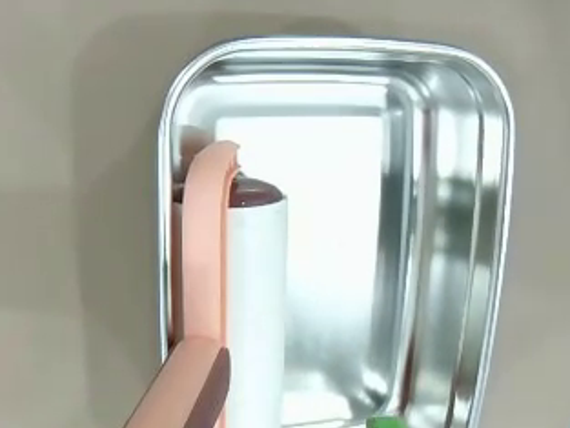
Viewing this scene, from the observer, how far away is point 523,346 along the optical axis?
325mm

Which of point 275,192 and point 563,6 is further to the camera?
point 563,6

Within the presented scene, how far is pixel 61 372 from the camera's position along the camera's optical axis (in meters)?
0.255

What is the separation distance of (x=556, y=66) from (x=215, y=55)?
185 millimetres

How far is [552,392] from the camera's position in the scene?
33.9 centimetres

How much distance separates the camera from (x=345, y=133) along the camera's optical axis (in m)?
0.270

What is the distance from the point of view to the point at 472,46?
11.00 inches

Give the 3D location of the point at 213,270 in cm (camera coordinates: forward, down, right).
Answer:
(20.3, 1.7, -2.2)

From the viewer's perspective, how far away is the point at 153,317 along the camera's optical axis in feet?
0.860

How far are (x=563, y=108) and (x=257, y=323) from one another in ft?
0.618

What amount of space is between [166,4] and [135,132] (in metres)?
0.050

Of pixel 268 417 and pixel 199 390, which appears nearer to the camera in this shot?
pixel 199 390

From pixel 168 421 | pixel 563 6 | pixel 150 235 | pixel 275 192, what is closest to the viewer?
pixel 168 421

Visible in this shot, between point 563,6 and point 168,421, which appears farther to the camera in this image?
point 563,6

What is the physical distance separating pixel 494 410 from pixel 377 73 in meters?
0.187

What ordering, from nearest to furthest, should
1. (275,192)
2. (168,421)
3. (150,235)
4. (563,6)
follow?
(168,421) → (275,192) → (150,235) → (563,6)

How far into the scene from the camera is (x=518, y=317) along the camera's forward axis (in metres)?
0.319

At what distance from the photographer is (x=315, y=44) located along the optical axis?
0.660 feet

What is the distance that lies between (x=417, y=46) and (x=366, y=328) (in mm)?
133

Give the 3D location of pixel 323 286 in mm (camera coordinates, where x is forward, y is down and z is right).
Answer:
(282, 31, 17)

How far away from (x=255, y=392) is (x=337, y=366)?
74 millimetres

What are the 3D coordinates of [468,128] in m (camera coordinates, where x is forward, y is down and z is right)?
(0.245, -0.033, 0.070)

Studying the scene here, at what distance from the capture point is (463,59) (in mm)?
218
